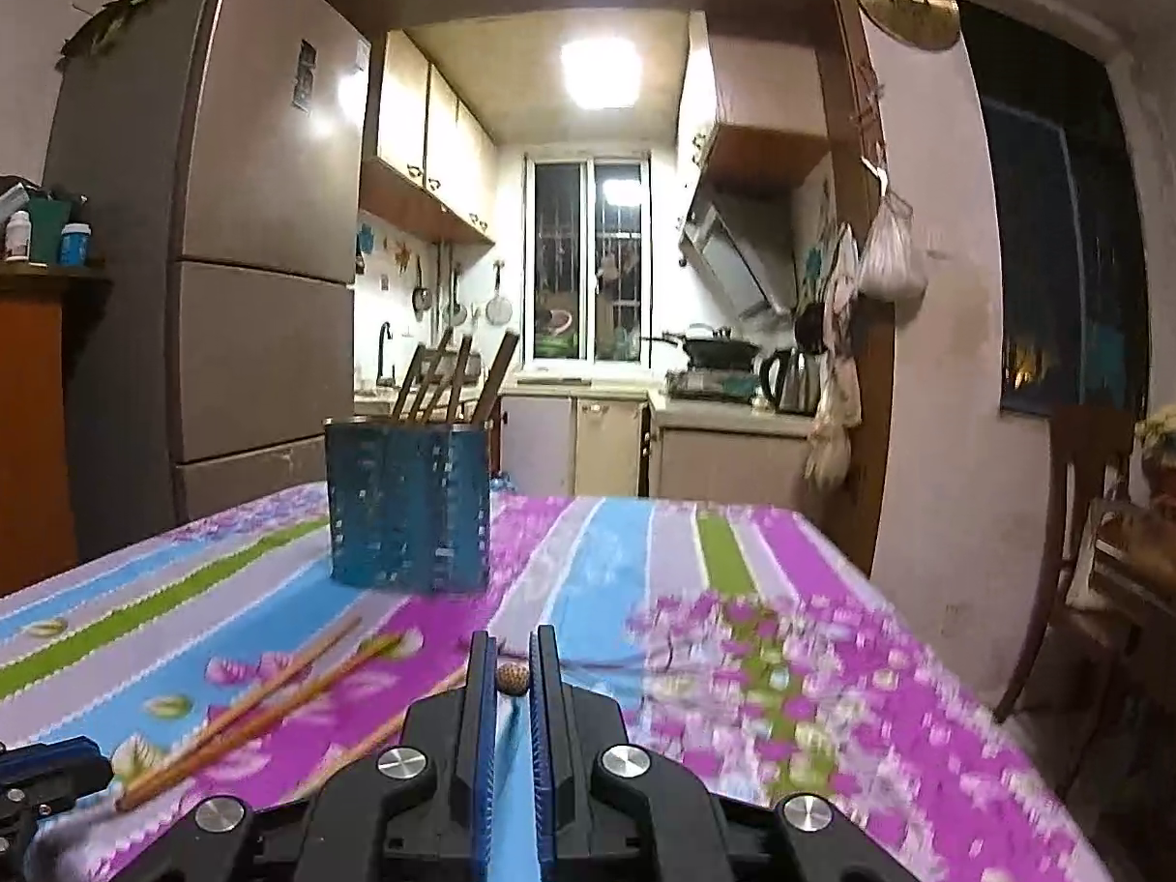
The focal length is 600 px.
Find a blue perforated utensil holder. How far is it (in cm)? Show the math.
Position in the image: (405, 487)
Opposite edges: (407, 424), (407, 591)
Size in the image = 591 − 424 = 167 px
Real size ≈ 13.9 cm
Distance = focal length × real size / size in the image = 600 × 13.9 / 167 = 49.9 cm
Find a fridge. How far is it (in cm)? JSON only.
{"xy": [207, 138], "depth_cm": 81.5}
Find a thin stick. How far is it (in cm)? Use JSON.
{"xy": [228, 741], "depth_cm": 27.0}
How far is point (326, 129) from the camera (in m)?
1.12
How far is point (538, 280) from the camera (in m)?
3.59
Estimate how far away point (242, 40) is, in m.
0.81
